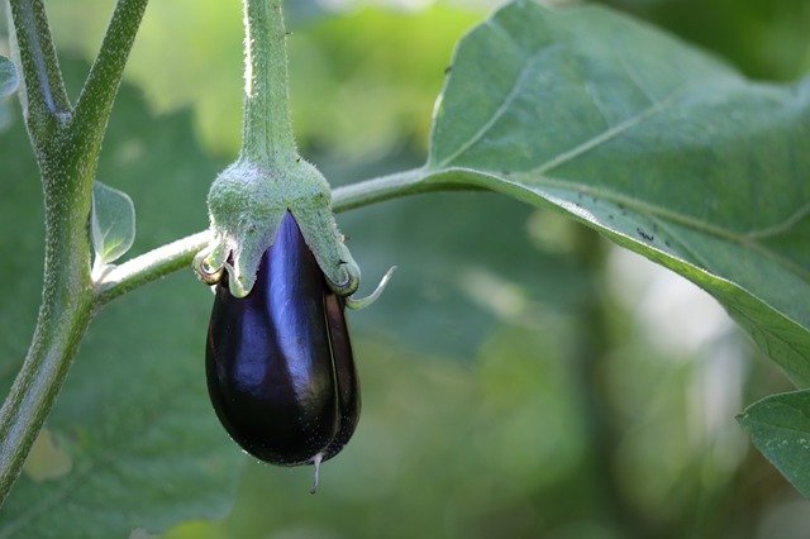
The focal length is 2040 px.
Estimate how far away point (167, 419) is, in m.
0.91
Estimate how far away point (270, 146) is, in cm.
69.9
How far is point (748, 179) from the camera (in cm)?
83.8
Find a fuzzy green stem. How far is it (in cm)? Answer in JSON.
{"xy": [200, 239], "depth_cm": 70.2}
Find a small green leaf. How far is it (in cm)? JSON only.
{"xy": [112, 223], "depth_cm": 71.8}
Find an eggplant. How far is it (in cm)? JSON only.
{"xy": [284, 358], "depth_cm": 65.7}
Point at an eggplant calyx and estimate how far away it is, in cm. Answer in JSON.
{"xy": [261, 219], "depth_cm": 68.1}
